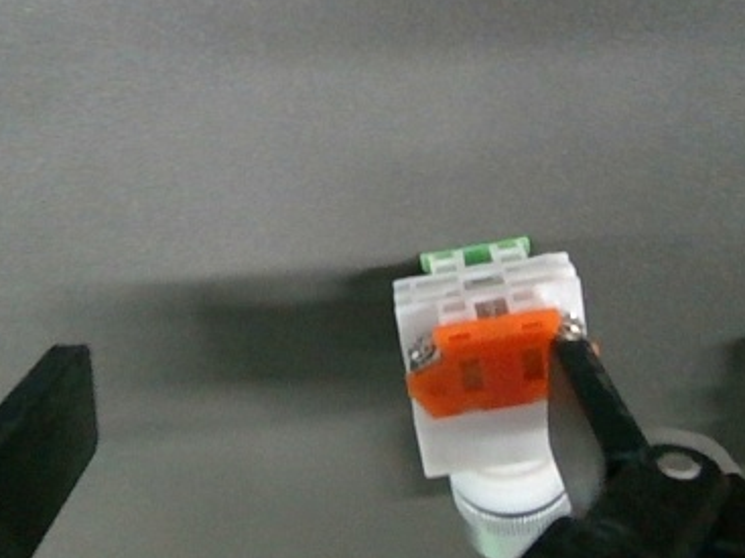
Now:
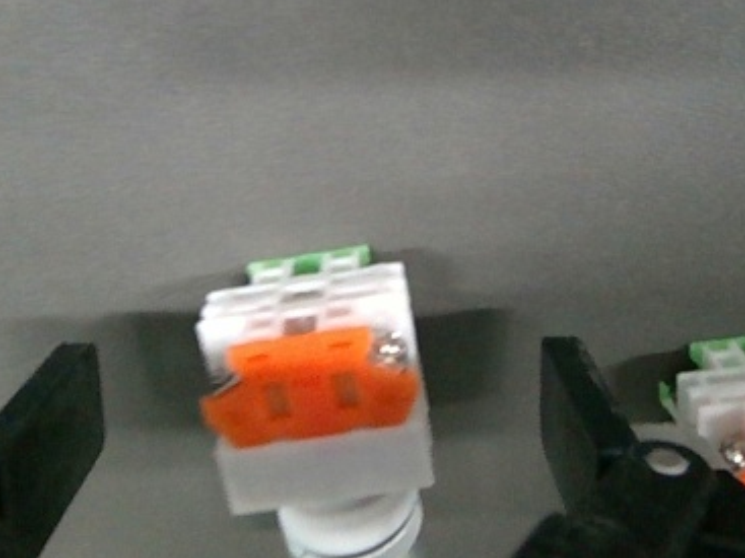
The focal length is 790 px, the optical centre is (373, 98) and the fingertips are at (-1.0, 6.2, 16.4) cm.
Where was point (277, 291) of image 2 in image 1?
[457, 278]
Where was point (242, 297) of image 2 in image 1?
[424, 284]
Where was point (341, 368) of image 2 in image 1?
[529, 345]
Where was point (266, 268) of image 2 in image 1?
[439, 259]
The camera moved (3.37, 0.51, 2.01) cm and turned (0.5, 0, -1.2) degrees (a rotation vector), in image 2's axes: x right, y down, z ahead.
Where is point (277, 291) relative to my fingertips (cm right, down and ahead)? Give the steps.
Same point in image 1: (457, 278)
Lens distortion: small
Corrected for the turn = (457, 278) rotated by (-0.5, 0, 1.2) degrees = (453, 287)
Shift in x = 453 − 277 = 176 px
Pixels from centre = 453 − 373 = 80 px
Depth = (focal length × move right − pixels from centre × move ahead) ÷ shift = (790 × 3.37 − 80 × 2.01) ÷ 176 = (2662.3 − 160.8) ÷ 176 = 2501.5 ÷ 176 = 14.2 cm
Right of the camera = (x − centre x) × depth ÷ focal length = (277 − 373) × 14.2 ÷ 790 = -1.7 cm
Down from the camera = (y − centre y) × depth ÷ focal length = (291 − 98) × 14.2 ÷ 790 = 3.5 cm
From the fingertips = (right, down, depth) − fingertips = (-1.7, 3.5, 14.2) − (-1.0, 6.2, 16.4) = (-0.7, -2.7, -2.2) cm
If I closed now, would that point be between the fingertips? no
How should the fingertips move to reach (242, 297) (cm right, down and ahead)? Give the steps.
Same point in image 1: (424, 284)
Lens distortion: small
Corrected for the turn = (424, 284) rotated by (-0.5, 0, 1.2) degrees = (420, 292)
Shift in x = 420 − 242 = 178 px
Pixels from centre = 420 − 373 = 47 px
Depth = (focal length × move right − pixels from centre × move ahead) ÷ shift = (790 × 3.37 − 47 × 2.01) ÷ 178 = (2662.3 − 94.47) ÷ 178 = 2567.83 ÷ 178 = 14.4 cm
Right of the camera = (x − centre x) × depth ÷ focal length = (242 − 373) × 14.4 ÷ 790 = -2.4 cm
Down from the camera = (y − centre y) × depth ÷ focal length = (297 − 98) × 14.4 ÷ 790 = 3.6 cm
From the fingertips = (right, down, depth) − fingertips = (-2.4, 3.6, 14.4) − (-1.0, 6.2, 16.4) = (-1.4, -2.6, -2.0) cm
If I closed now, would that point be between the fingertips? no
